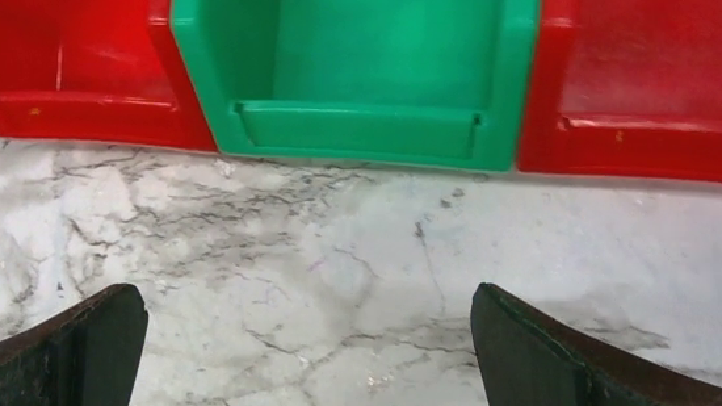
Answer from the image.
Determine if the green bin at <355, 16> is positioned left of the end effector. Write 1 for yes and 0 for no.
Answer: 0
Side of the red bin at <705, 72> with respect to the end effector: left or right?
Answer: Right.
Looking down the gripper's axis, how far ahead of the tips is the green bin at <355, 16>?
Answer: 15.6 cm.
